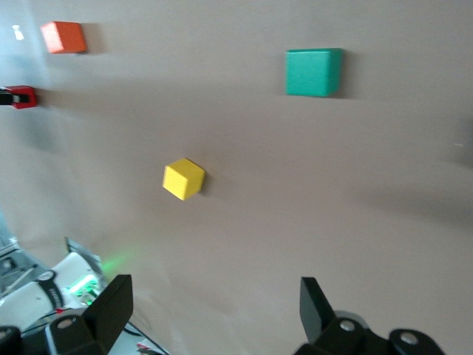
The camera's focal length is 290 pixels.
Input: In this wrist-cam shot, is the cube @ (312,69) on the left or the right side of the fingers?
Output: Right
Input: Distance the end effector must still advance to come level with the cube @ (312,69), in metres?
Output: 0.163 m
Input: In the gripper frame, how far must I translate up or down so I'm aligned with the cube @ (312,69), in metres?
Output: Up 0.159 m
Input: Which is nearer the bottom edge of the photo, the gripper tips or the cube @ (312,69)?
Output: The gripper tips
